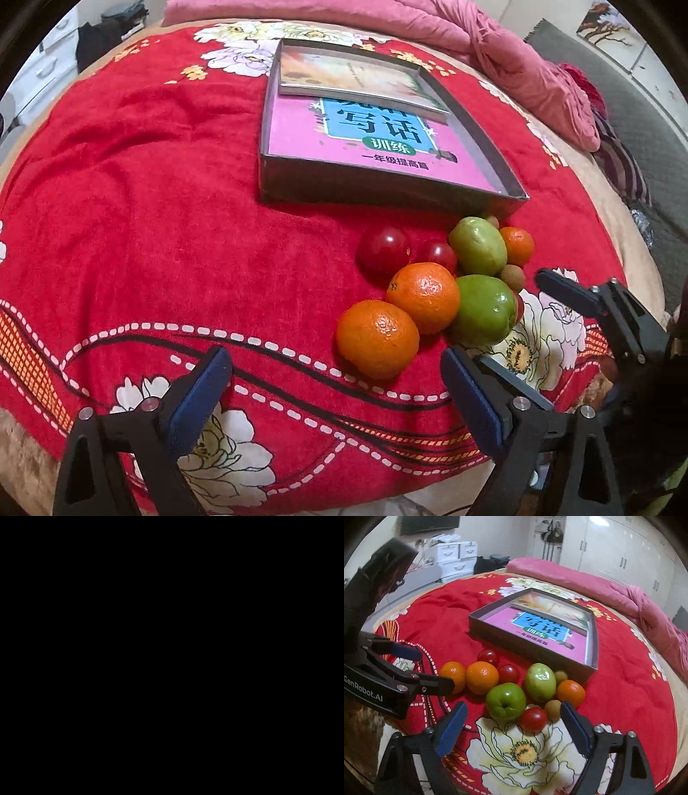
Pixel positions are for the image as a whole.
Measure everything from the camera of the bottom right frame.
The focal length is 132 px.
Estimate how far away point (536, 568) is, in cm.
66.5
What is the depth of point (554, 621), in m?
0.292
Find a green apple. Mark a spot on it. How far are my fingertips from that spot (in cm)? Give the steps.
Where the fingertips would meet: at (515, 702), depth ≈ 12.9 cm
Green apple: at (506, 701), depth ≈ 12.0 cm
Forward = object depth - fingertip depth = 12.0 - 12.9 = -0.9 cm
Right of the fingertips ≈ -0.9 cm
Down from the fingertips ≈ -0.3 cm
Straight-line distance = √(forward² + right² + down²) = √((-0.9)² + (-0.9)² + (-0.3)²) = 1.3 cm
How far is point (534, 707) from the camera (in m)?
0.139
